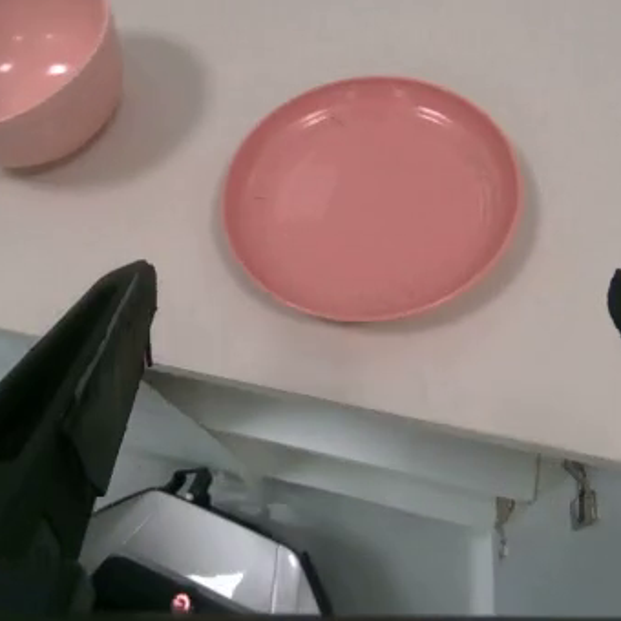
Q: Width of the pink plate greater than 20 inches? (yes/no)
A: No
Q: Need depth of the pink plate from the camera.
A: Along the camera's viewing axis, the pink plate is 14.4 inches out.
